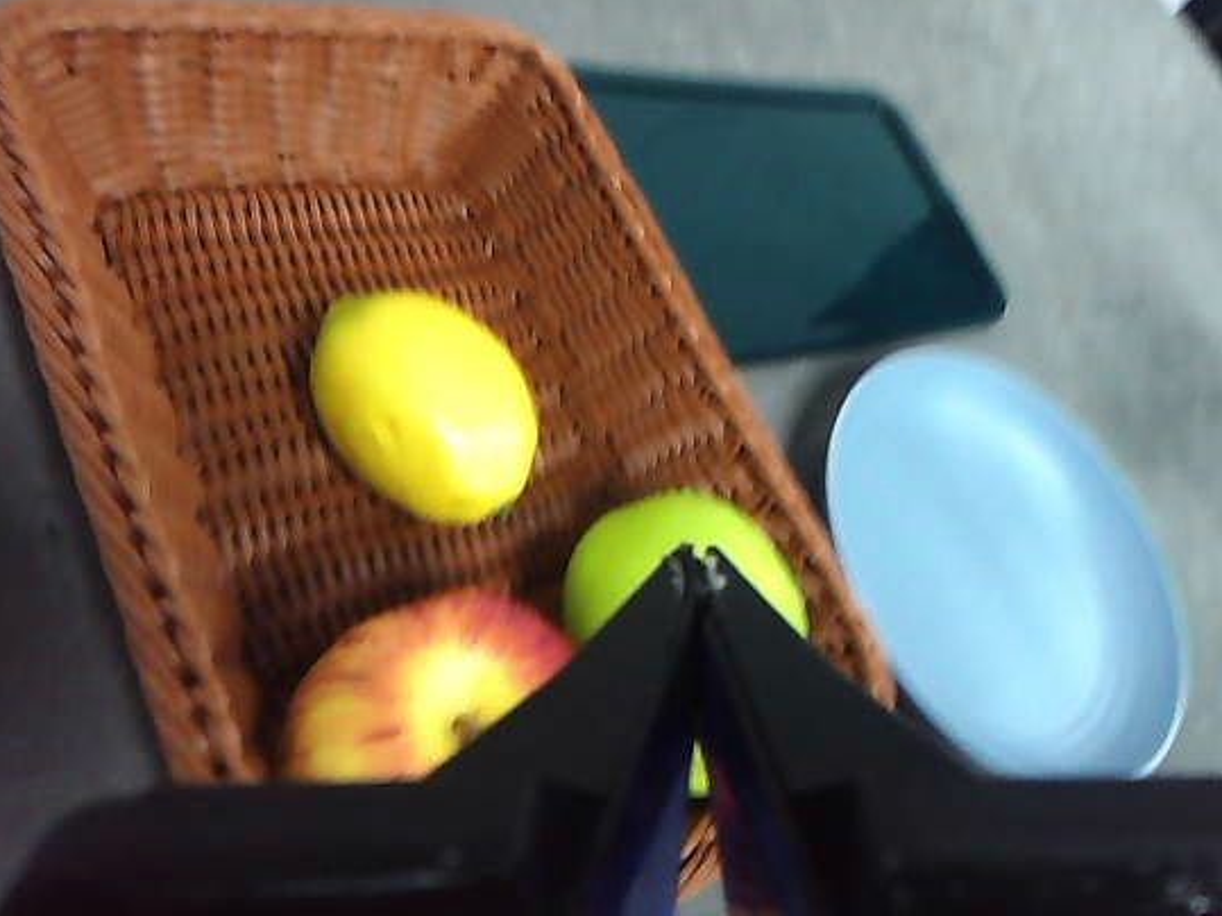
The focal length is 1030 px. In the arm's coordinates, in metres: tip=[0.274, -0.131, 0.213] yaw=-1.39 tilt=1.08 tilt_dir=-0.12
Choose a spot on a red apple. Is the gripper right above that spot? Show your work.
Red apple: at (420, 679)
Where the gripper would land: (334, 878)
Offset right in the picture: about -0.004 m
Offset up in the picture: about 0.028 m
Picture right, in the arm's axes = (cos(yaw), sin(yaw)) = (cos(-1.39), sin(-1.39)) = (0.180, -0.984)
Picture up, in the arm's axes = (-sin(yaw), cos(yaw)) = (0.984, 0.180)
Move = offset right * picture right + offset up * picture up = -0.004 * (0.180, -0.984) + 0.028 * (0.984, 0.180) = (0.027, 0.009) m
Target = tip + move = (0.274, -0.131) + (0.027, 0.009) = (0.301, -0.122) m
Length of the move = sqrt(0.027^2 + 0.009^2) = 0.028 m
Lined up (within 0.02 m)? 0.028 >= 0.02, so no
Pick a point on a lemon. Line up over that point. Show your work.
Lemon: at (425, 402)
Where the gripper would land: (334, 878)
Offset right in the picture: about -0.013 m, after correcting for the viewing angle (in raw pixels, the point is right of the landing spot)
Offset up in the picture: about 0.109 m
Picture right, in the arm's axes = (cos(yaw), sin(yaw)) = (cos(-1.39), sin(-1.39)) = (0.180, -0.984)
Picture up, in the arm's axes = (-sin(yaw), cos(yaw)) = (0.984, 0.180)
Move = offset right * picture right + offset up * picture up = -0.013 * (0.180, -0.984) + 0.109 * (0.984, 0.180) = (0.105, 0.032) m
Target = tip + move = (0.274, -0.131) + (0.105, 0.032) = (0.379, -0.099) m
Length of the move = sqrt(0.105^2 + 0.032^2) = 0.110 m
Lined up already (within 0.02 m)? 0.110 >= 0.02, so no
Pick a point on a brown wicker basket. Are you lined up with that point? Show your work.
Brown wicker basket: at (207, 125)
Where the gripper would land: (334, 878)
Offset right in the picture: about -0.092 m
Offset up in the picture: about 0.212 m
Picture right, in the arm's axes = (cos(yaw), sin(yaw)) = (cos(-1.39), sin(-1.39)) = (0.180, -0.984)
Picture up, in the arm's axes = (-sin(yaw), cos(yaw)) = (0.984, 0.180)
Move = offset right * picture right + offset up * picture up = -0.092 * (0.180, -0.984) + 0.212 * (0.984, 0.180) = (0.192, 0.129) m
Target = tip + move = (0.274, -0.131) + (0.192, 0.129) = (0.466, -0.002) m
Length of the move = sqrt(0.192^2 + 0.129^2) = 0.231 m
Lined up (within 0.02 m)? 0.231 >= 0.02, so no
